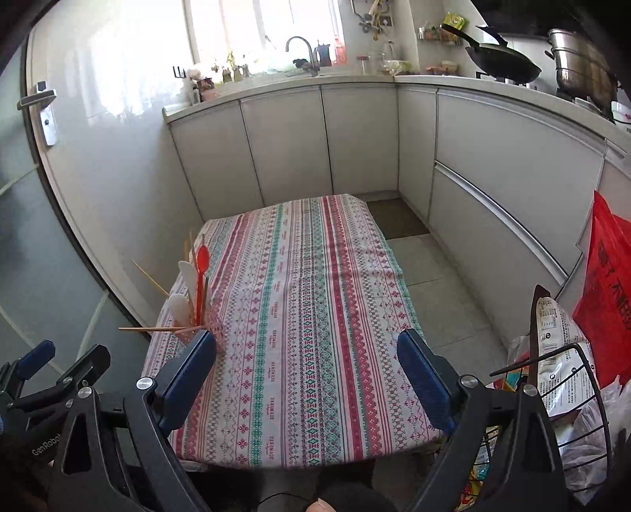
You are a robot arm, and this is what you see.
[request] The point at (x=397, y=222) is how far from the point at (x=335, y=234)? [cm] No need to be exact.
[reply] It's about 70 cm.
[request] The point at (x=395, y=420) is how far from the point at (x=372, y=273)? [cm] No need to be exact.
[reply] It's about 33 cm.
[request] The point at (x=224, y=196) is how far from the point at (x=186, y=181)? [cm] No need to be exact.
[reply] It's about 25 cm.
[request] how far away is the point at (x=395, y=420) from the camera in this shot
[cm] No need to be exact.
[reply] It's roughly 31 cm from the lens.
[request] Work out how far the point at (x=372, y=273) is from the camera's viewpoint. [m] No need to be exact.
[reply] That's 0.55 m.
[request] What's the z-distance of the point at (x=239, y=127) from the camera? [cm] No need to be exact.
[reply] Roughly 105 cm.
